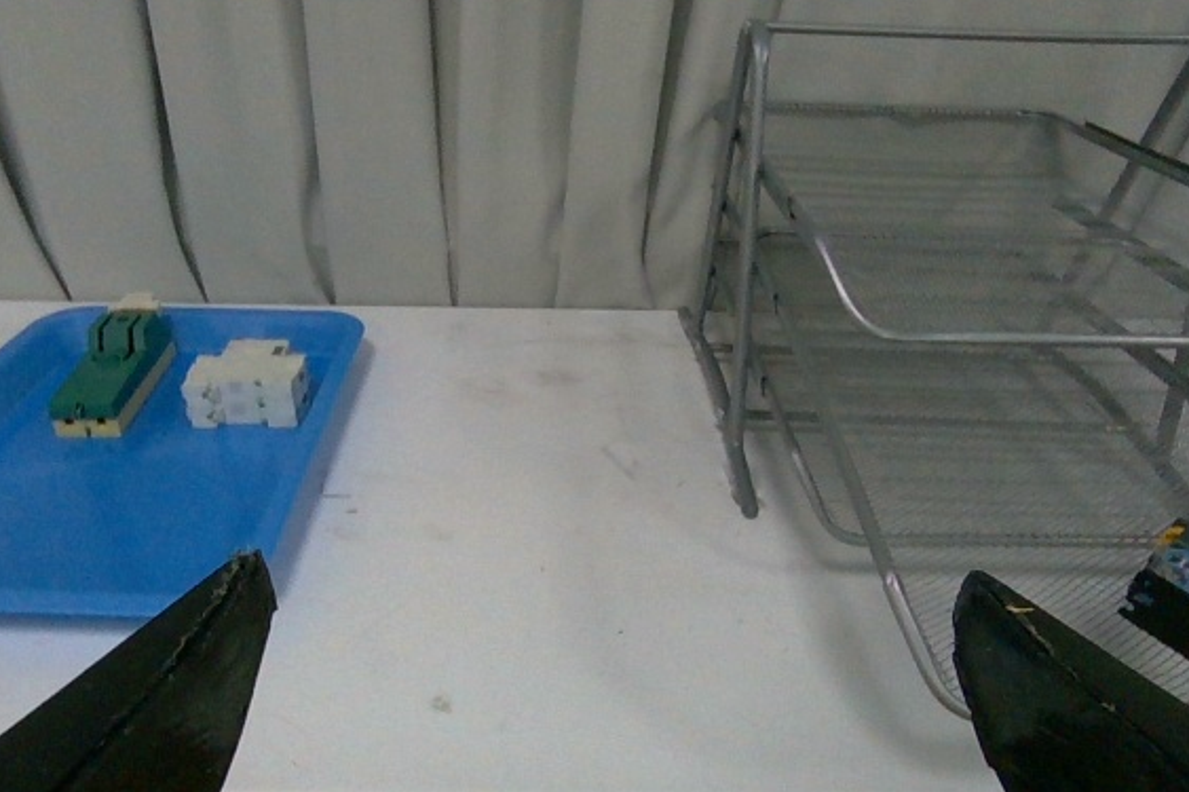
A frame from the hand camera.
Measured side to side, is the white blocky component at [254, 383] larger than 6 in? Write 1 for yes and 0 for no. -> 0
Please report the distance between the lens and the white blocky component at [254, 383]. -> 58.1 cm
